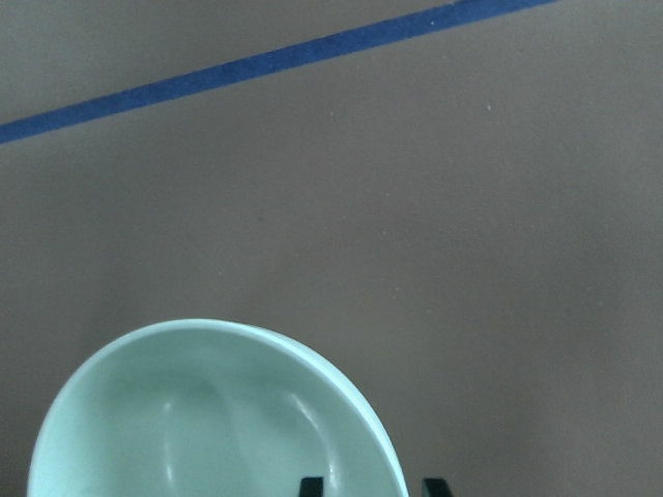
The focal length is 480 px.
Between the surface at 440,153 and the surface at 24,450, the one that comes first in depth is the surface at 440,153.
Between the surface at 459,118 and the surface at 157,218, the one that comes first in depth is the surface at 459,118.
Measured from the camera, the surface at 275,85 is 211 millimeters away.
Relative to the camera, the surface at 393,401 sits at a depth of 195 millimeters.
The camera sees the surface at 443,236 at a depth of 192 millimeters.
